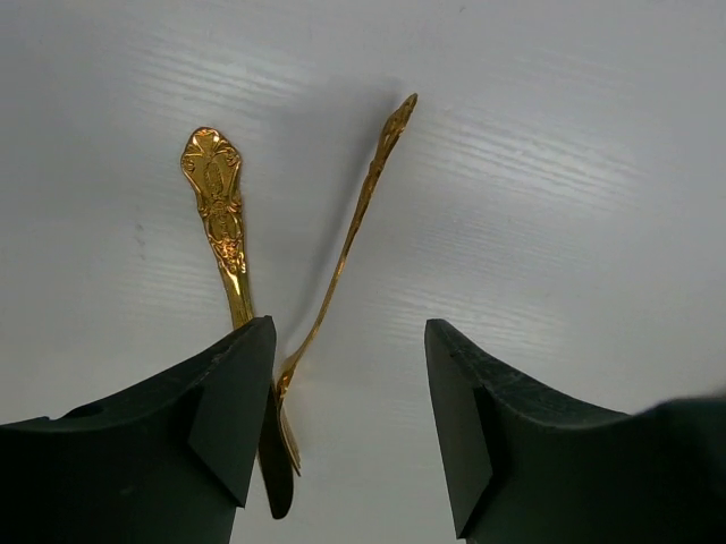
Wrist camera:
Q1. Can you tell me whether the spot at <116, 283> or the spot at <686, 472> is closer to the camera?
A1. spot at <686, 472>

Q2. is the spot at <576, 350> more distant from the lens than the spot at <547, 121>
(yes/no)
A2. yes

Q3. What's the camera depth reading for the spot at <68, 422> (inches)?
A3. 2.7

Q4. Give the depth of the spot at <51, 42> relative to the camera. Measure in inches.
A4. 7.1

